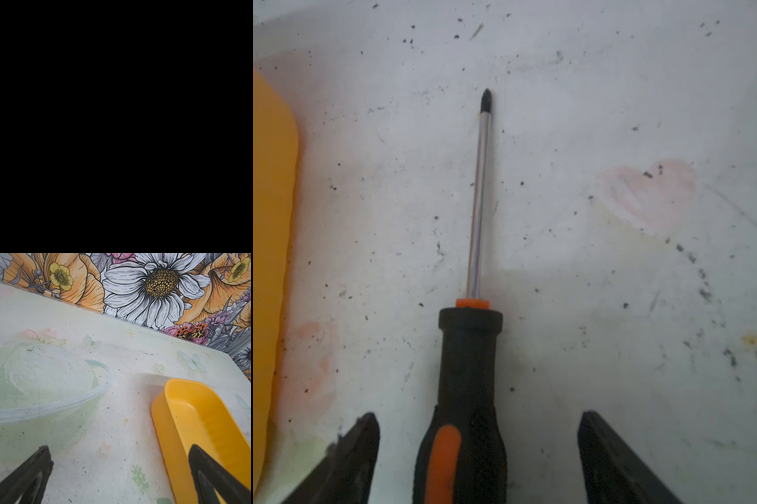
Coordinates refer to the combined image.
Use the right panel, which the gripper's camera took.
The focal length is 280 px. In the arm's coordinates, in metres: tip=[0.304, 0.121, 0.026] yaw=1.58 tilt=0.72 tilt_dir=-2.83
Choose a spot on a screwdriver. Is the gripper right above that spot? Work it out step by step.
Screwdriver: pixel (467, 370)
Spot straight below the gripper: (477, 425)
Gap right in the picture ≈ -0.002 m
Gap up in the picture ≈ 0.016 m
Picture right, in the arm's axes = (cos(yaw), sin(yaw)) = (cos(1.58), sin(1.58)) = (-0.009, 1.000)
Picture up, in the arm's axes = (-sin(yaw), cos(yaw)) = (-1.000, -0.009)
Move = gap right × picture right + gap up × picture up = -0.002 × (-0.009, 1.000) + 0.016 × (-1.000, -0.009) = (-0.016, -0.002) m
Target = tip + move = (0.304, 0.121) + (-0.016, -0.002) = (0.288, 0.119) m
Length of the move = √((-0.016)² + (-0.002)²) = 0.016 m
Lined up (within 0.02 m)? 0.016 < 0.02, so yes
